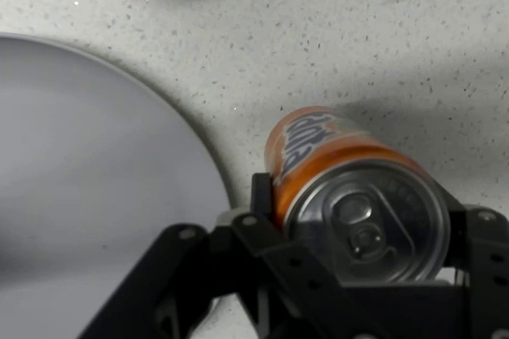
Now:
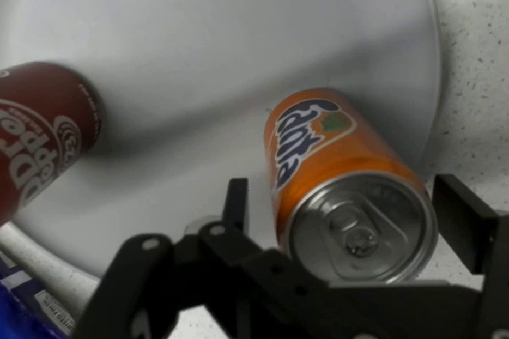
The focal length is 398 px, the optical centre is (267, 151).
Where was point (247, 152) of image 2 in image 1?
[84, 274]
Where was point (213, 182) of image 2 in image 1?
[53, 292]
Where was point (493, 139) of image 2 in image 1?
hidden
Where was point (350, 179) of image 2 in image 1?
moved
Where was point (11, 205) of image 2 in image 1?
out of view
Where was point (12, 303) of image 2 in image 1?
out of view
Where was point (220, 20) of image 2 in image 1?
[71, 179]
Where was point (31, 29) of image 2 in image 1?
out of view
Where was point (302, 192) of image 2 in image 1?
moved
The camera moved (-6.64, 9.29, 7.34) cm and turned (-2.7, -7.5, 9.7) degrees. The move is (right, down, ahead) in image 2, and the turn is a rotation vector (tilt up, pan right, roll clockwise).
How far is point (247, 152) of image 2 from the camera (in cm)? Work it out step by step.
In image 1: (84, 274)
Lens distortion: small
Corrected for the turn = (84, 274) rotated by (2.7, 7.5, -9.7) degrees = (166, 272)
Shift in y = 272 - 152 = 120 px
Pixels from centre = 272 - 151 = 121 px
Depth = (focal length * move down - pixels from centre * move ahead) / shift = (398 * 9.29 - 121 * 7.34) / 120 = (3697.42 - 888.14) / 120 = 2809.28 / 120 = 23.4 cm
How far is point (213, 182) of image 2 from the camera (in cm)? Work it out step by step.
In image 1: (53, 292)
Lens distortion: small
Corrected for the turn = (53, 292) rotated by (2.7, 7.5, -9.7) degrees = (142, 292)
Shift in y = 292 - 182 = 110 px
Pixels from centre = 292 - 151 = 141 px
Depth = (focal length * move down - pixels from centre * move ahead) / shift = (398 * 9.29 - 141 * 7.34) / 110 = (3697.42 - 1034.94) / 110 = 2662.48 / 110 = 24.2 cm
